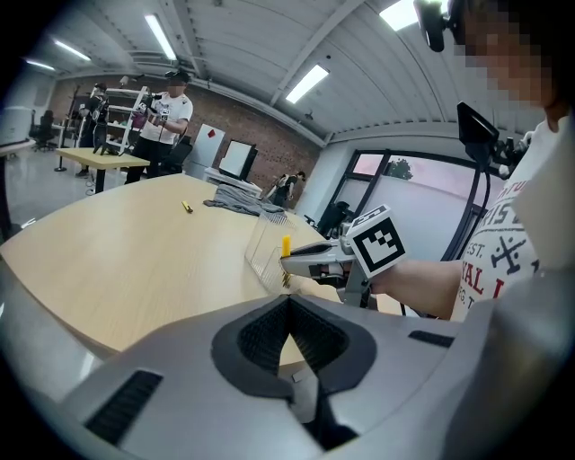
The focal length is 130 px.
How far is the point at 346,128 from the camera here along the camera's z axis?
2755mm

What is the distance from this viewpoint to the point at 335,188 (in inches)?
131.50

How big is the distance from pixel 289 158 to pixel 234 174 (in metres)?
2.75

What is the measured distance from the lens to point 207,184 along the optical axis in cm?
79.5

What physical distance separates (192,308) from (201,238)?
0.19m

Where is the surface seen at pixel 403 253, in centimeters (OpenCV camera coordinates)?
(14.7, 3.1, 14.1)

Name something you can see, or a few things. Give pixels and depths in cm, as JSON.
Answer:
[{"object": "knife", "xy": [286, 246], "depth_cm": 23.6}]

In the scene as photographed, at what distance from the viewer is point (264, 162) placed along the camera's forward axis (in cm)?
358.7

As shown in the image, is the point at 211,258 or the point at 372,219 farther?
the point at 211,258

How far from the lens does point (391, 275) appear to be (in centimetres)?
17.0

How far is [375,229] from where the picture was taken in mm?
150

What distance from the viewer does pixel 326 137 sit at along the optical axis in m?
3.45

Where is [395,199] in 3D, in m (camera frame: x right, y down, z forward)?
(1.918, -0.547, 2.030)

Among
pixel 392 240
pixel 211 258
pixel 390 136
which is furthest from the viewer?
pixel 390 136

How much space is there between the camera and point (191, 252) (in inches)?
9.69

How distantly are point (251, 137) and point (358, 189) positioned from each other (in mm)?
3054

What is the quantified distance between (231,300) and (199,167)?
11.130ft
